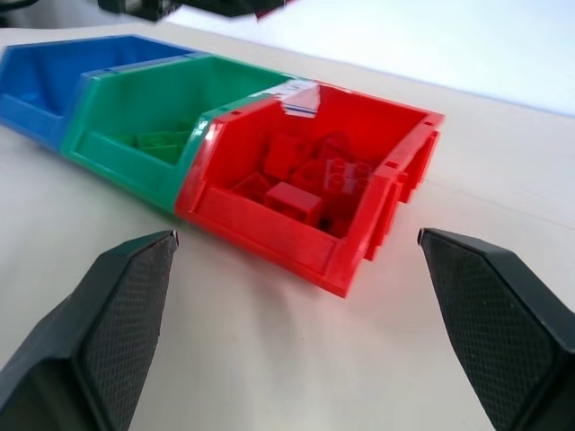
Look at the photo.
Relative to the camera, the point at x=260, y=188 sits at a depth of 25 cm.
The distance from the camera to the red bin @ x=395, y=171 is 19 cm.
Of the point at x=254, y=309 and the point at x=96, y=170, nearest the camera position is the point at x=254, y=309.
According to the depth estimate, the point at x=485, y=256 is 7 cm from the camera.
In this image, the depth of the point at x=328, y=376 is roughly 18 cm.
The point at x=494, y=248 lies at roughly 8 cm from the camera.
